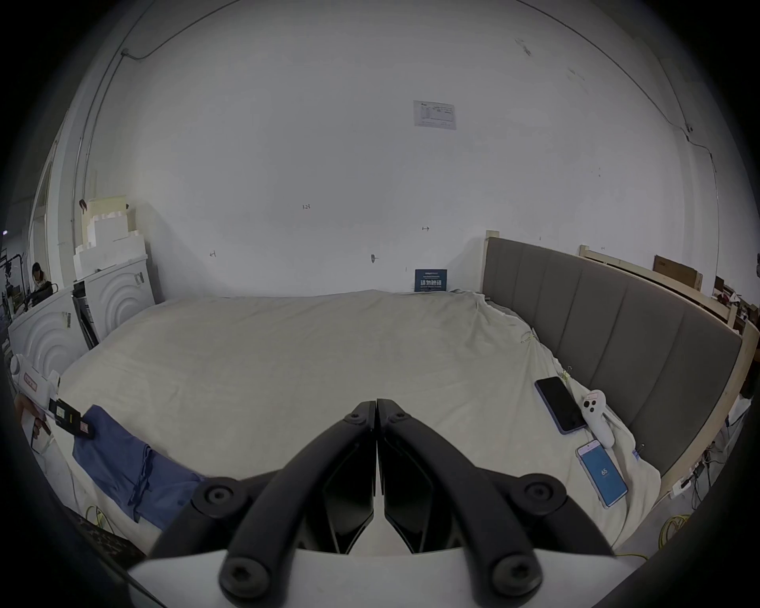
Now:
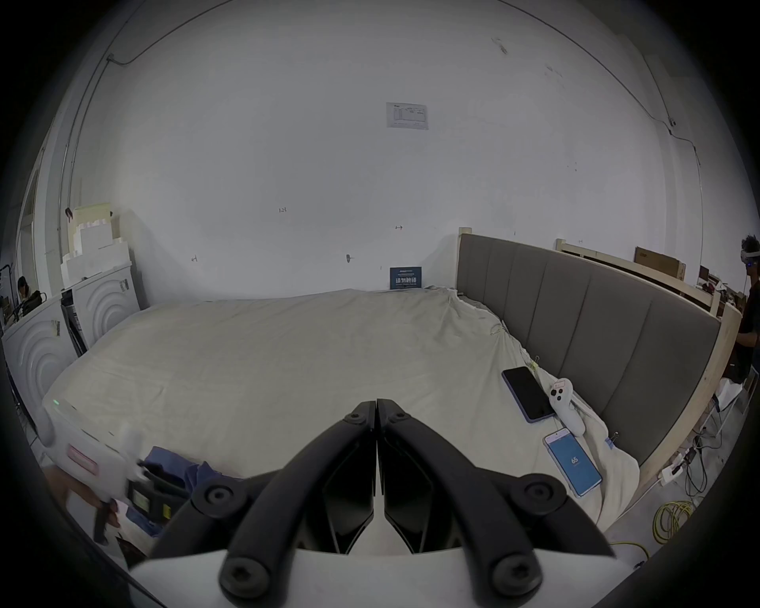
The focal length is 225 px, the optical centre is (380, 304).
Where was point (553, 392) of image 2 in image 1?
[586, 404]
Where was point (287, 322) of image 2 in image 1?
[311, 322]
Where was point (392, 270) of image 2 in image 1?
[417, 271]
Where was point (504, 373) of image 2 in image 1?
[537, 383]
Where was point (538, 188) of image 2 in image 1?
[563, 193]
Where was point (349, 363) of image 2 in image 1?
[379, 369]
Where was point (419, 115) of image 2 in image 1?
[447, 115]
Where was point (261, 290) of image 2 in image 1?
[281, 288]
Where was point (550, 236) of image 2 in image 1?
[574, 242]
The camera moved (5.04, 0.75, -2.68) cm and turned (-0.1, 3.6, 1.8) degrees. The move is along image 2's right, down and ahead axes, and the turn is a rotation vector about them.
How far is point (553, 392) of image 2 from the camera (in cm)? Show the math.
In image 1: (586, 404)
Lens distortion: too large to triangulate
Depth ≈ 36.5 cm
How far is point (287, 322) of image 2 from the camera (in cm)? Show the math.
In image 1: (311, 322)
Lens distortion: small
With the camera's turn undone = (311, 322) rotated by (0.1, -3.6, -1.8) degrees = (296, 324)
Disparity in x = 296 − 287 = 9 px, too small to triangulate
Depth ≈ 82.4 cm
